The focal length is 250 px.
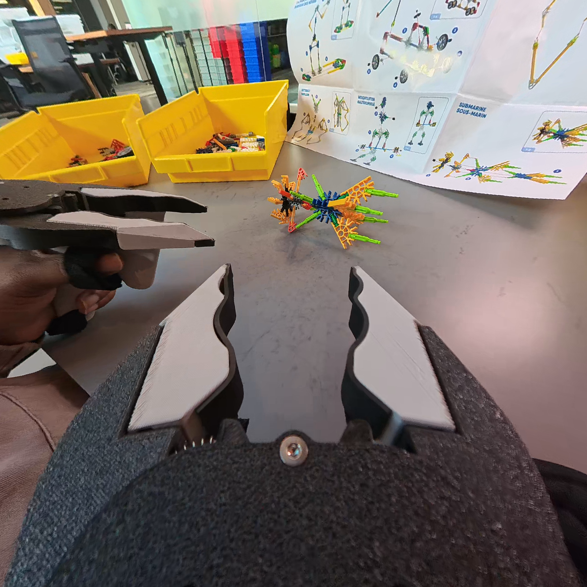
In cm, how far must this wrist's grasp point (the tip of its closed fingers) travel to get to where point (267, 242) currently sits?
17.6

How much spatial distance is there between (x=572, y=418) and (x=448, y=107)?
0.416 metres

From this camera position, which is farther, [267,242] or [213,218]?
[213,218]

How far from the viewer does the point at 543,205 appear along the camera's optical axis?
0.323 metres

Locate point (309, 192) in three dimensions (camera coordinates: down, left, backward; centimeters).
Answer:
(-16.5, -2.6, -40.2)

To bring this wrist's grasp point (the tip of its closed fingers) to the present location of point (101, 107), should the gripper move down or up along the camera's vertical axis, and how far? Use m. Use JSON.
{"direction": "up", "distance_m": 0.416}

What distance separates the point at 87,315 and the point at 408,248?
34.3 cm

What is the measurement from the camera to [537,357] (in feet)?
0.618

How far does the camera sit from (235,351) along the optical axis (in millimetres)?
213

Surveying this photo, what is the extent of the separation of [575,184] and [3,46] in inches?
250.46

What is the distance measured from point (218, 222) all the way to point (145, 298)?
152mm

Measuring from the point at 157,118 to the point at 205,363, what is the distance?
20.68 inches

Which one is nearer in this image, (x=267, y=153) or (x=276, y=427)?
(x=276, y=427)

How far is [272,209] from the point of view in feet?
1.229

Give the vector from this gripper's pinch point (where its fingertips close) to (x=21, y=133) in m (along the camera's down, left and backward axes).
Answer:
(-0.288, 0.514, -0.313)

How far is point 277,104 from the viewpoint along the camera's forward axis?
0.438 meters

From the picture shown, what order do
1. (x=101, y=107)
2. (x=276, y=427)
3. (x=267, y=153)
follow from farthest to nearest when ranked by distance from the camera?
(x=101, y=107) > (x=267, y=153) > (x=276, y=427)

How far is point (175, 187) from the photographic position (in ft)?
1.485

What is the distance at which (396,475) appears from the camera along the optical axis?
0.158ft

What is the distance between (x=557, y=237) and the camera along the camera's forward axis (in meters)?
0.280

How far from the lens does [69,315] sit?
0.223m

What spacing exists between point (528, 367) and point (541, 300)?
0.080 meters

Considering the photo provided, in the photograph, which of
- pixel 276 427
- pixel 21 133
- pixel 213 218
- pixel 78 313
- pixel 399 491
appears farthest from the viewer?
pixel 21 133

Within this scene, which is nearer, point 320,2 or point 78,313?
point 78,313

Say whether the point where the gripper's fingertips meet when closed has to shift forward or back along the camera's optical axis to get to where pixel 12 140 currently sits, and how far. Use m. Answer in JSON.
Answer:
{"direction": "forward", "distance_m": 0.287}

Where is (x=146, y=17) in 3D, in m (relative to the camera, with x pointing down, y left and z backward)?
(-4.631, 2.460, -4.133)

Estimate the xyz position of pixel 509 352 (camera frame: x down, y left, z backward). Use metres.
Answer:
(0.046, -0.169, -0.193)
